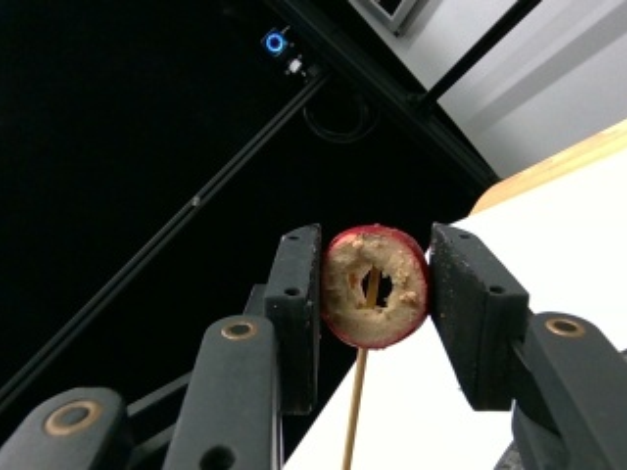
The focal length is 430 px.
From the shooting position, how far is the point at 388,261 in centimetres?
8.7

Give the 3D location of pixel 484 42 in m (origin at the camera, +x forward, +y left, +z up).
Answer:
(1.112, -0.462, 0.519)

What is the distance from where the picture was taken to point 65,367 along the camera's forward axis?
1.120m

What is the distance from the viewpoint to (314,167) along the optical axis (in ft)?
4.742

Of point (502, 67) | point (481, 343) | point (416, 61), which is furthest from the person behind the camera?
point (416, 61)

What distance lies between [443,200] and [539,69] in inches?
20.73

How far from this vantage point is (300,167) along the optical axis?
1429mm

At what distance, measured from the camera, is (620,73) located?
3.919 ft

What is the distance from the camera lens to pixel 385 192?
4.939 ft

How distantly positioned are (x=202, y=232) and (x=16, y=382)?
0.574 meters

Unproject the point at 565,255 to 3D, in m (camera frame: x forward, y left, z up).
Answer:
(0.298, -0.184, -0.015)

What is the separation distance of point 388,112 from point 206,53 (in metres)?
0.619

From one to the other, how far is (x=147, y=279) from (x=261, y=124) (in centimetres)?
59.9

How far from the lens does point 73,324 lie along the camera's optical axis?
111.4cm

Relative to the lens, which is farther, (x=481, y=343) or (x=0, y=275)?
(x=0, y=275)

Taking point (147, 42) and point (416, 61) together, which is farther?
point (416, 61)

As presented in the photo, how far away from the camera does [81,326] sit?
1120mm

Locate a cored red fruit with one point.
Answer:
(375,286)
